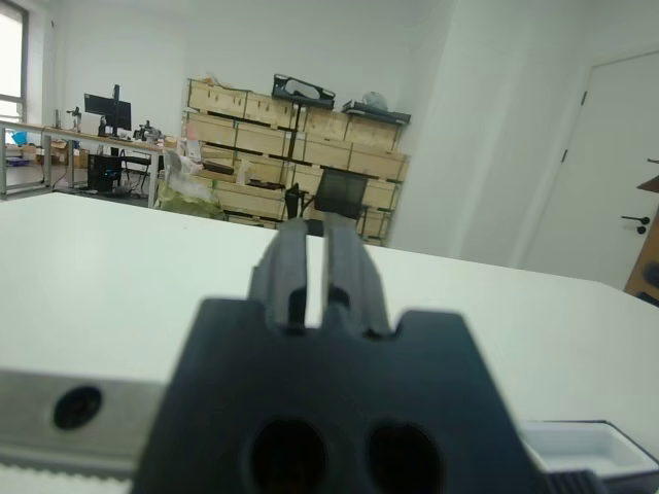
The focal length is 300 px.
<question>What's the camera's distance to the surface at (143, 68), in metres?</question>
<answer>That's 3.445 metres.</answer>
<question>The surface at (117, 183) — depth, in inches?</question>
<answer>Estimated at 134.3 inches.</answer>
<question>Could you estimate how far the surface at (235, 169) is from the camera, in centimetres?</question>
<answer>It's 308.1 centimetres away.</answer>
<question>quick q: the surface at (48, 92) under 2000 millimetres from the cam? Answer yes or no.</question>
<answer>No.</answer>
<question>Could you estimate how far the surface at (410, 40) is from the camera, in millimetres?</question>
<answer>The camera is 3195 millimetres from the surface at (410, 40).</answer>
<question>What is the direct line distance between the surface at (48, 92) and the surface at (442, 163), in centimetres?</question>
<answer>Just about 453.3 centimetres.</answer>
